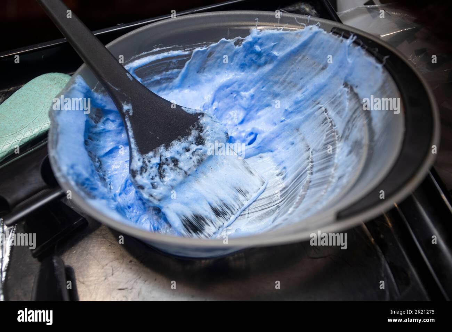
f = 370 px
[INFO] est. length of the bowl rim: 186 mm.
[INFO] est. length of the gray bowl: 220 mm.
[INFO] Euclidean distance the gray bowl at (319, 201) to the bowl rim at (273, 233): 45 mm.
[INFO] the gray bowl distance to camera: 212 mm.
